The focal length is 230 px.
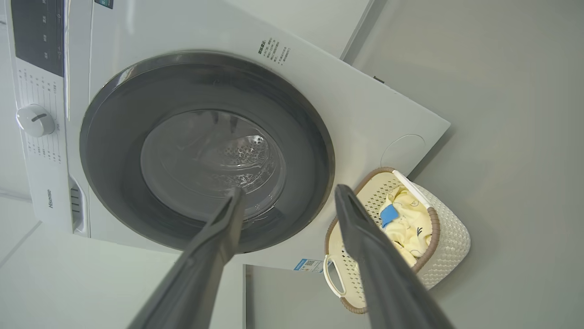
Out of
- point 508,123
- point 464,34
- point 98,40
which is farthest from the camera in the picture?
point 464,34

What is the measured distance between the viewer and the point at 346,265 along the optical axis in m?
0.55

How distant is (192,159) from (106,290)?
3.268 ft

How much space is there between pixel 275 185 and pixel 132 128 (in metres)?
0.30

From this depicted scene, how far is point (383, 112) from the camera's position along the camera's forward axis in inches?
17.50

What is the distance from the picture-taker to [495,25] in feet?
1.60

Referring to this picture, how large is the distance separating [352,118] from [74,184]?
0.56 m

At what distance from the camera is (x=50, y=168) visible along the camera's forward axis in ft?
1.33

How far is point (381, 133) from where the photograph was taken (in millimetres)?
472

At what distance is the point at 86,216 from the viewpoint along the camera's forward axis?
479mm

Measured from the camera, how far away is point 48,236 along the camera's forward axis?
1.01 metres

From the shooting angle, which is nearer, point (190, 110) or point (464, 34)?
point (190, 110)

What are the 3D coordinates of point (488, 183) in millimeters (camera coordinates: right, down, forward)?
(374, 37, 418)

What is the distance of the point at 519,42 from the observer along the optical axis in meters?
0.43

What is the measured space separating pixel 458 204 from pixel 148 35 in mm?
625

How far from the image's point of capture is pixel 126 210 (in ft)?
1.50

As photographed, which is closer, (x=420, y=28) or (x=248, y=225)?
(x=248, y=225)

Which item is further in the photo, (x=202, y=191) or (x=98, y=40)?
(x=202, y=191)

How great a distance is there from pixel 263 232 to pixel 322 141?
280 mm

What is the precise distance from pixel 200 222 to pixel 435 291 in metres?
0.52

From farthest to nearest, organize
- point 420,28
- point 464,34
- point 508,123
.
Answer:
point 420,28 > point 464,34 > point 508,123

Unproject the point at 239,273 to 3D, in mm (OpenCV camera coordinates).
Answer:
(-301, 648, 1329)

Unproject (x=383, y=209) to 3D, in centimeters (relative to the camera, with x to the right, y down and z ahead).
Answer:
(22.0, 10.9, 54.0)
